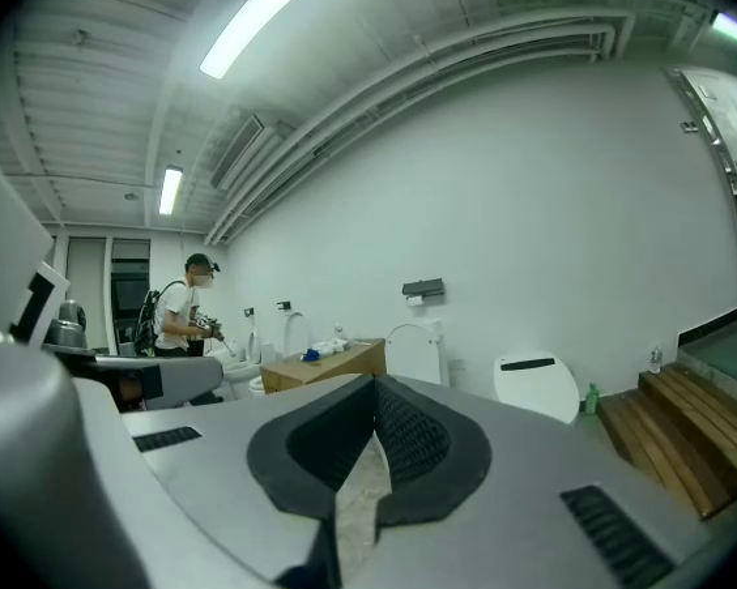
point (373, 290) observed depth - 166.4 centimeters.
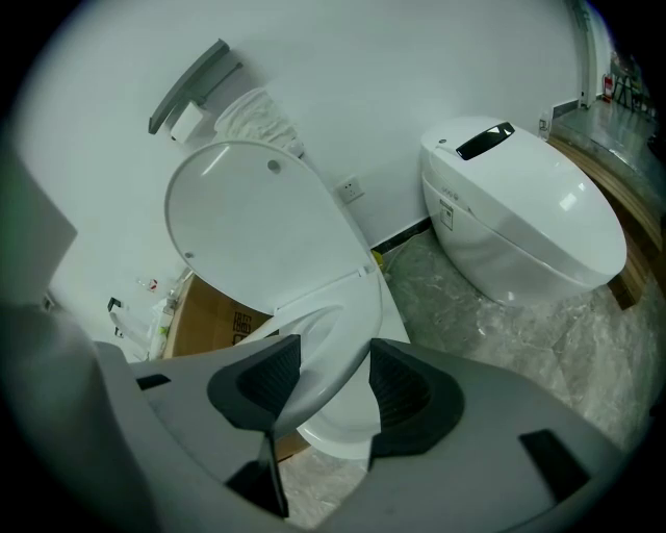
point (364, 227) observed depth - 70.4 centimeters.
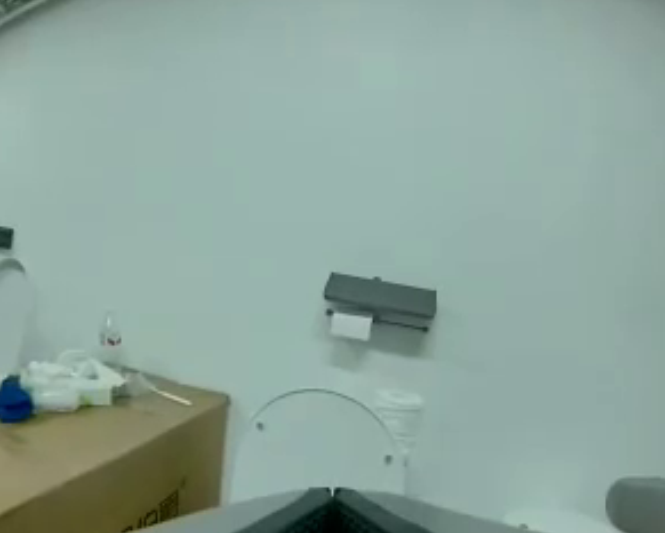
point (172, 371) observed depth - 104.5 centimeters.
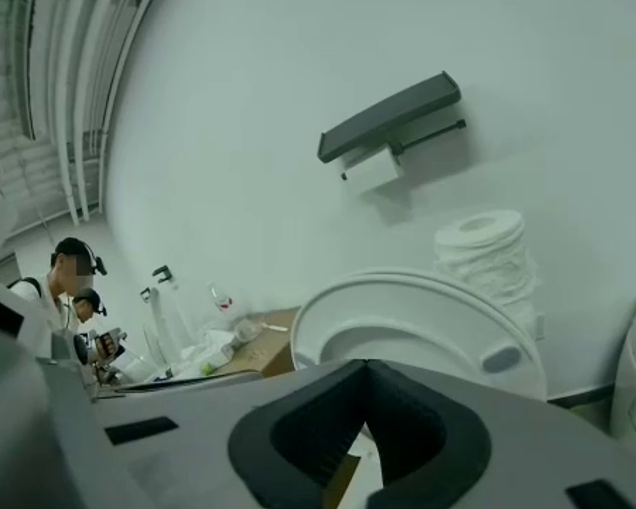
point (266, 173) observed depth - 61.8 centimeters.
